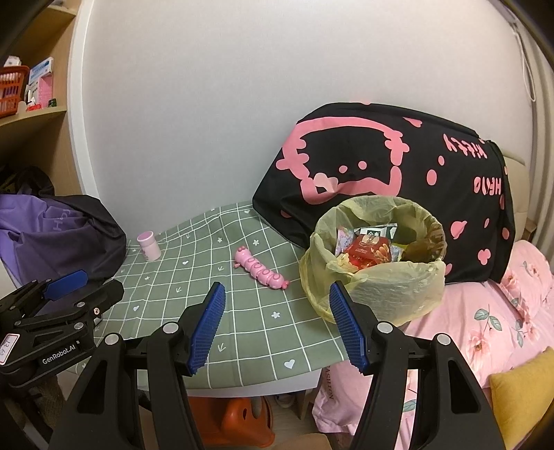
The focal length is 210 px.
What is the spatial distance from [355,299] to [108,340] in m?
0.246

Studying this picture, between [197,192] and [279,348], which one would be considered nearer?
[279,348]

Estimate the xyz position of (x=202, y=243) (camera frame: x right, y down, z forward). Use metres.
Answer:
(-0.194, 0.027, 0.530)

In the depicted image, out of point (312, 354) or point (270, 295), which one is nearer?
point (312, 354)

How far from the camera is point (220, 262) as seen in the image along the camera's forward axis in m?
0.469

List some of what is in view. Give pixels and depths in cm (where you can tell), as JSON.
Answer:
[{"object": "orange stool", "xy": [235, 425]}, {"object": "pink bedding", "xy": [485, 312]}, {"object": "bin", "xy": [377, 276], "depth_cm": 22.7}, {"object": "black cushion", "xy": [398, 180], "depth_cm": 42.0}, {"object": "red wrapper", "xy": [370, 254], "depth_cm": 29.9}]

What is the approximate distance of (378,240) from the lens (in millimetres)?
326

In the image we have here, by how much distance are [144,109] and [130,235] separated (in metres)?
0.385

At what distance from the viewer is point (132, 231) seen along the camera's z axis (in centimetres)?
56.1

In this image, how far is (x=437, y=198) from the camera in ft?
1.463

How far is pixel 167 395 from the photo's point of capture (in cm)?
4.3

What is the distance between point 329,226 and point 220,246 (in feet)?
0.916

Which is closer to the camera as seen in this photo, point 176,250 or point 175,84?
point 175,84

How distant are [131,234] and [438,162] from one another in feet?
3.026

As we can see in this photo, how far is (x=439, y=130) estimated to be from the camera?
45.6 centimetres

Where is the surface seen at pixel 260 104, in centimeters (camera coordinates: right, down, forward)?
(-3.9, -30.9, 45.0)

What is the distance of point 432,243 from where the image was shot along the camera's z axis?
0.849 feet

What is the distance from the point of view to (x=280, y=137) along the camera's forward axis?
1.634 ft
